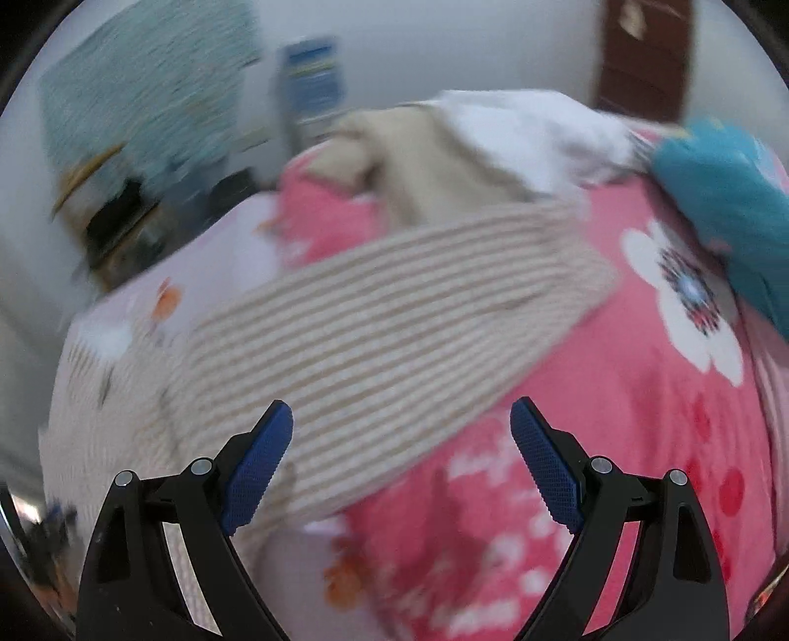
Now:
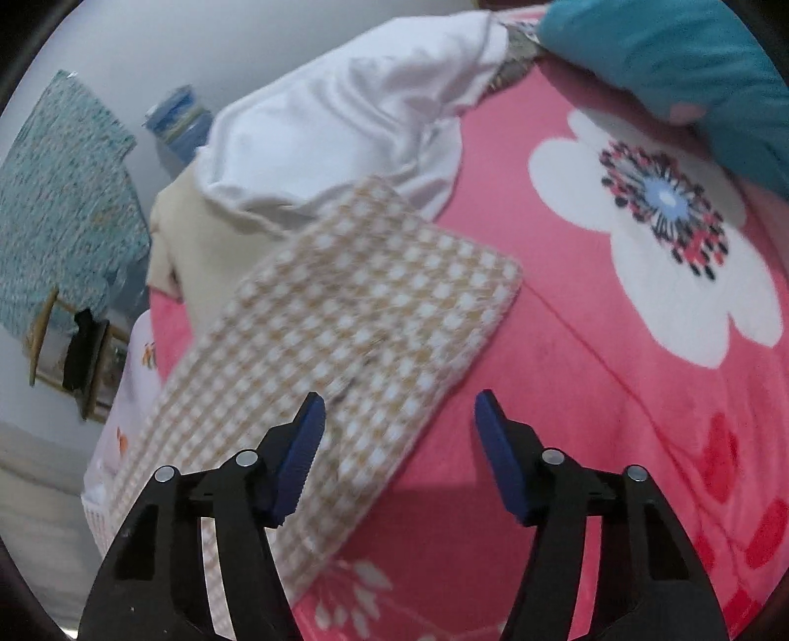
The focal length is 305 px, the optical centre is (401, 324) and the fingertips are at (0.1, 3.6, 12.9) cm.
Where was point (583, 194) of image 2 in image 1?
[647, 266]
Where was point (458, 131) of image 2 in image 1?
[586, 197]
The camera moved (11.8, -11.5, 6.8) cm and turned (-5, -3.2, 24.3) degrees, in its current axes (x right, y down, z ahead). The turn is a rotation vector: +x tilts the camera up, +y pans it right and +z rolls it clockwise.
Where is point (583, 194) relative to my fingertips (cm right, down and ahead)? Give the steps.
Same point in image 1: (647, 266)
Lens distortion: too large to triangulate
Estimated depth ≈ 16.7 cm
Right of the camera ≈ 12.4 cm
Down from the camera ≈ -8.9 cm
Offset = (right, down, depth) − fingertips = (12.4, -8.9, 16.7) − (0.1, 3.6, 12.9) = (12.3, -12.5, 3.8) cm
Would the fingertips close on that exact spot? no
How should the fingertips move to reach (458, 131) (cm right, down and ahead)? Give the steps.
Same point in image 1: (586, 197)
Lens distortion: too large to triangulate
Estimated depth ≈ 21.8 cm
Right of the camera ≈ 4.9 cm
Down from the camera ≈ -16.4 cm
Offset = (right, down, depth) − fingertips = (4.9, -16.4, 21.8) − (0.1, 3.6, 12.9) = (4.8, -20.0, 8.9) cm
Would the fingertips close on that exact spot? no
